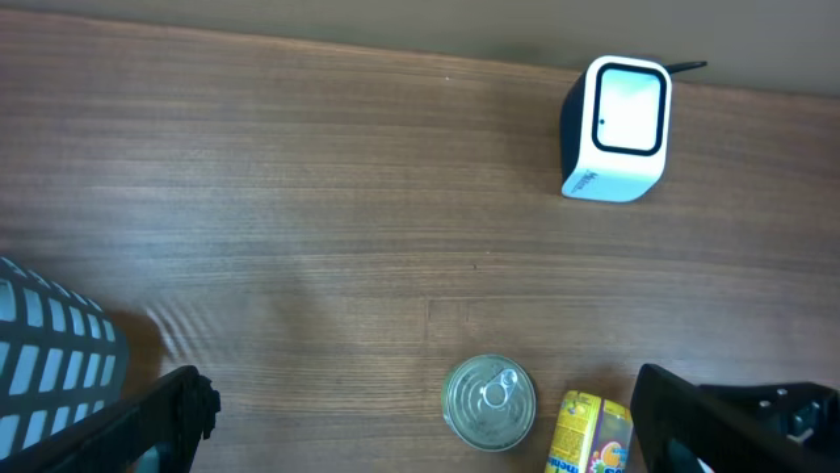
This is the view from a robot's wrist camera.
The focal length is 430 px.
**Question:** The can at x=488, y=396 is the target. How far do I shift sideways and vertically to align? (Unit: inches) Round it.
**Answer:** right by 2 / down by 8

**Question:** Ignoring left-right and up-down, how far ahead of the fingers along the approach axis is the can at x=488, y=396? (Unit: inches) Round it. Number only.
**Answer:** 7

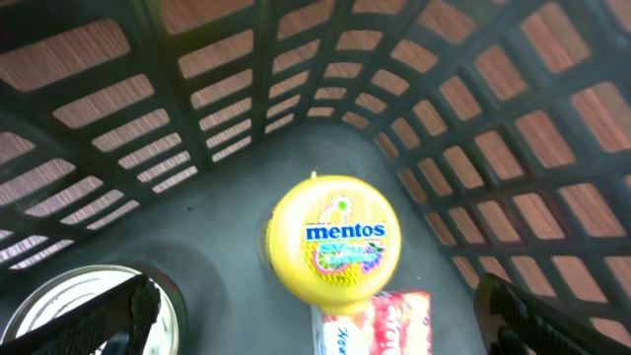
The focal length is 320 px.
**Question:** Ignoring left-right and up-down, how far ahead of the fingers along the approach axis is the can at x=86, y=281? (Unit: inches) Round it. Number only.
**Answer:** 2

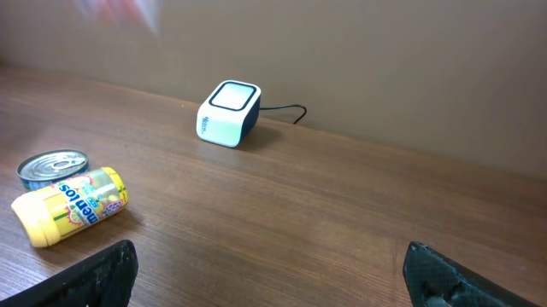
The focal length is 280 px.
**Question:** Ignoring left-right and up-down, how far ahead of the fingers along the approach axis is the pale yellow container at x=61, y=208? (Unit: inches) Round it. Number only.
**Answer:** 6

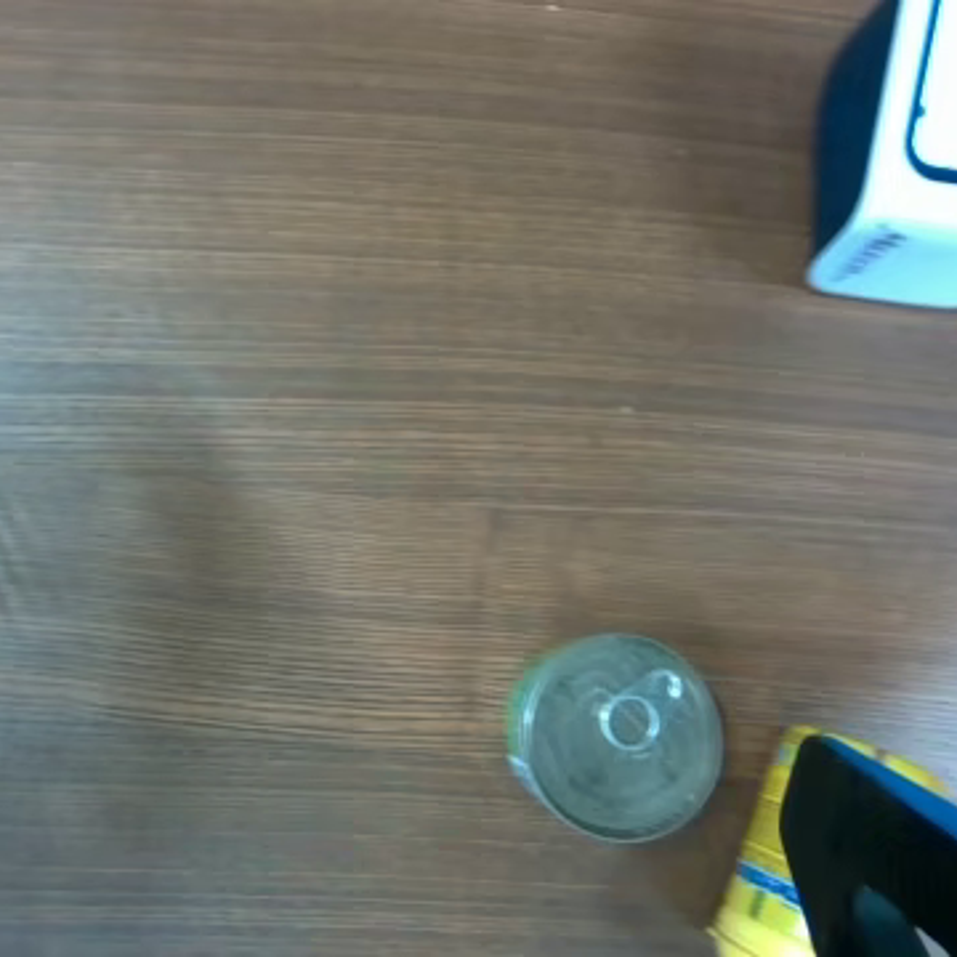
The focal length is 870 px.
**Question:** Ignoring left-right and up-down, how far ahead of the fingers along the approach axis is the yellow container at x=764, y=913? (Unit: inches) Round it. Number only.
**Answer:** 5

